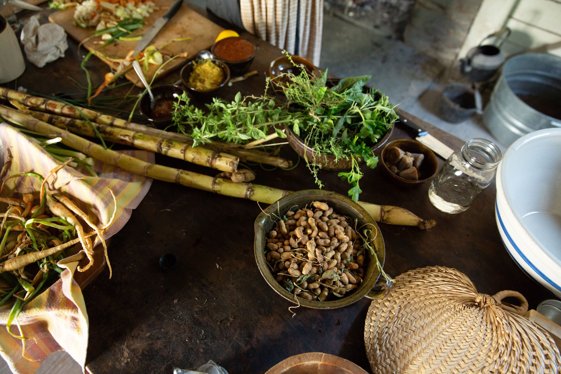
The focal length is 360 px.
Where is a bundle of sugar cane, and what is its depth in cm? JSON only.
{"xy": [140, 141], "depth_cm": 69.3}
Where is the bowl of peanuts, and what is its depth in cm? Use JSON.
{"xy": [320, 250], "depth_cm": 53.2}
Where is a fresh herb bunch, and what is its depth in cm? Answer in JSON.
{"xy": [304, 115], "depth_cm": 62.0}
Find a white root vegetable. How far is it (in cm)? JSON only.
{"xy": [76, 225], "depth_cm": 53.5}
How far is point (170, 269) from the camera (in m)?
0.59
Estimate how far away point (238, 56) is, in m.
0.84
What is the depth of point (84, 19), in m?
0.96
